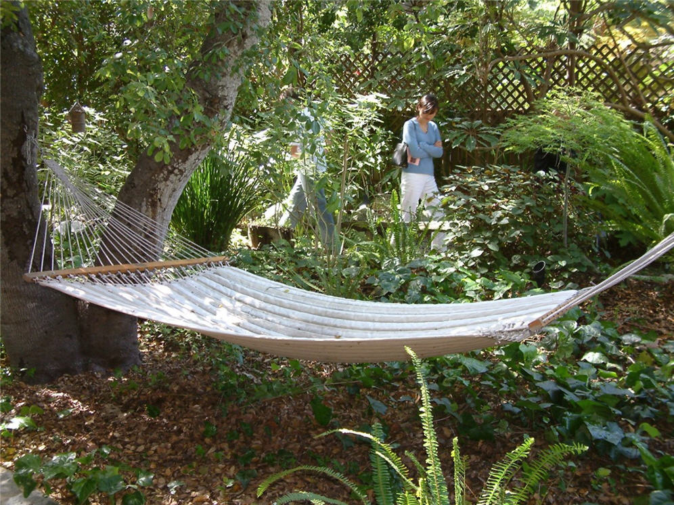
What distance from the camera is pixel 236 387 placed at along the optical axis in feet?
7.57

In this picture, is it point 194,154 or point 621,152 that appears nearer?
point 194,154

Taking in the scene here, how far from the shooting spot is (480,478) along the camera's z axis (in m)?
1.77

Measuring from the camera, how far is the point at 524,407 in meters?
1.96

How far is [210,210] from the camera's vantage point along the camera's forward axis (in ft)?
12.8

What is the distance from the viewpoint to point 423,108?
4066 millimetres

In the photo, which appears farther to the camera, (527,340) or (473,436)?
(527,340)

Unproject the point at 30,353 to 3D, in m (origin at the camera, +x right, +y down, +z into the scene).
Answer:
(-1.11, 0.37, 2.32)

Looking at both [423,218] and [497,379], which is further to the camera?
[423,218]

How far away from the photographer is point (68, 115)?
4.07 m

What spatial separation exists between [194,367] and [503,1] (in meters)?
3.79

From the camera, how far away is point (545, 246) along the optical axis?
334 cm

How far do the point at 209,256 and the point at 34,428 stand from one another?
2.99ft

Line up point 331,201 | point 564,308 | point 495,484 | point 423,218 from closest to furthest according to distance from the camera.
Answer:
point 495,484 < point 564,308 < point 331,201 < point 423,218

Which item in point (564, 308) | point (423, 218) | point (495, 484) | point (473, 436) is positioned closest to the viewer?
point (495, 484)

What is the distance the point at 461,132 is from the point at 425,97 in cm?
114

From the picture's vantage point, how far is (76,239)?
232cm

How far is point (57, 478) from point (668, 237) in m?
1.71

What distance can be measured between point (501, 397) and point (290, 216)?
2.04 m

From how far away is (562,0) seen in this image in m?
4.80

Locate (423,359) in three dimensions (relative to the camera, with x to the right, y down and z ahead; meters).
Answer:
(0.31, 0.39, 2.30)

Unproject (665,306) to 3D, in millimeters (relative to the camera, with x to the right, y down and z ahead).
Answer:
(1517, 251, 2953)

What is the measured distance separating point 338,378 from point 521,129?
220 cm
